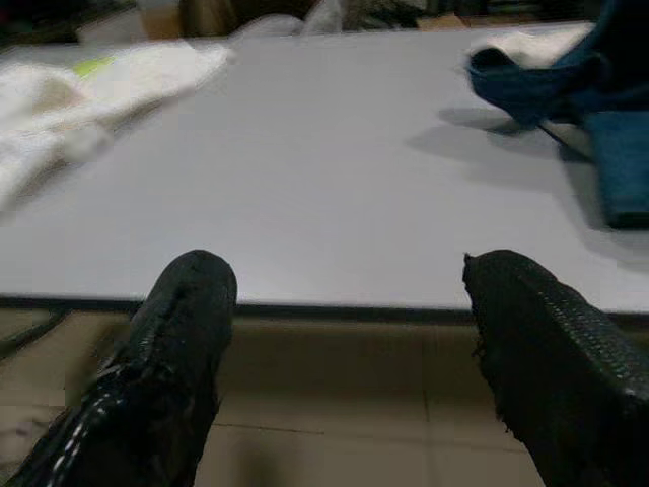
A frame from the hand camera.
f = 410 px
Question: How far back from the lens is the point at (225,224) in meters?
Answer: 0.315 meters.

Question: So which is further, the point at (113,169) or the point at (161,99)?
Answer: The point at (161,99).

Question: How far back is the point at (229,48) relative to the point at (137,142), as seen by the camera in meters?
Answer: 0.293 meters.

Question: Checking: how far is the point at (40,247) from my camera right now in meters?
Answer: 0.307 meters.

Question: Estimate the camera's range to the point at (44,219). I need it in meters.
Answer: 0.337 meters.

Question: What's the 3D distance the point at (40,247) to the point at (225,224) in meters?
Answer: 0.139 meters.

